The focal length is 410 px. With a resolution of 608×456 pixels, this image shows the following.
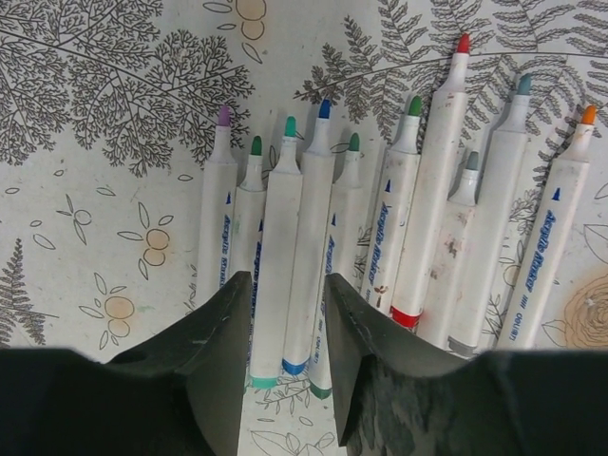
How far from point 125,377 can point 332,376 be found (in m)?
0.09

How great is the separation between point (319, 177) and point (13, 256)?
0.13 meters

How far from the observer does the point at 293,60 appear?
0.15 meters

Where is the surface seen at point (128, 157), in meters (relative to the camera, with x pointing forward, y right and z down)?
(0.158, -0.069, -0.028)

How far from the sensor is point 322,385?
0.566ft

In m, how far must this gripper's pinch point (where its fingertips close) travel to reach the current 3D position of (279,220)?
0.02

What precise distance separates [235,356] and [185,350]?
2.6 centimetres

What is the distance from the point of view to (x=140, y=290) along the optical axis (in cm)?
17.2

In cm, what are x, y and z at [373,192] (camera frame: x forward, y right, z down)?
(16.0, 2.7, -1.4)

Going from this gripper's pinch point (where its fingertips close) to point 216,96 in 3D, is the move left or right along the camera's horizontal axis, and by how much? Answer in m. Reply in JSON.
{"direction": "left", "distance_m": 0.027}

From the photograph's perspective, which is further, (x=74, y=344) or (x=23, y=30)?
(x=74, y=344)

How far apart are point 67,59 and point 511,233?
18.5 centimetres

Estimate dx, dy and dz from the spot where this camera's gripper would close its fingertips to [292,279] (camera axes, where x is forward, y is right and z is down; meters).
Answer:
(0.014, 0.001, 0.001)

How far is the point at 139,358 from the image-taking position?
0.235ft

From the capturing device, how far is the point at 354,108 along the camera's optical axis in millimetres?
156

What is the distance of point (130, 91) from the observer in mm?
152

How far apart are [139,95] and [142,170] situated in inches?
1.11

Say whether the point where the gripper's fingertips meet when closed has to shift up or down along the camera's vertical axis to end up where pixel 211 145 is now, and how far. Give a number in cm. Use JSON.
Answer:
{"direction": "up", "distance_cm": 5.2}

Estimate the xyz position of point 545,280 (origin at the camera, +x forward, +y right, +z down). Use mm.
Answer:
(163, 95, 21)

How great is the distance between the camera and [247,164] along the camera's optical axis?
15.5cm

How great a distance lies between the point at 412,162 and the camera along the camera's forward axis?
151 mm

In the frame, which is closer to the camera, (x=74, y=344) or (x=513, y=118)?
(x=513, y=118)

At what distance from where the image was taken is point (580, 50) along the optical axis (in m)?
0.15

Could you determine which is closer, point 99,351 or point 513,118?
point 513,118

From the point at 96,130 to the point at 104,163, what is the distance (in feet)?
0.04
